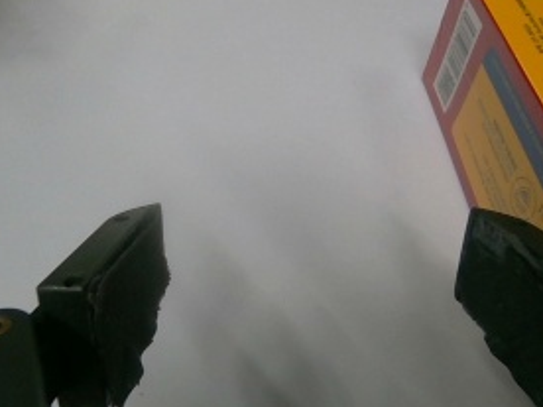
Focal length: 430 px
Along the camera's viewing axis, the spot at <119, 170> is 7 inches out.
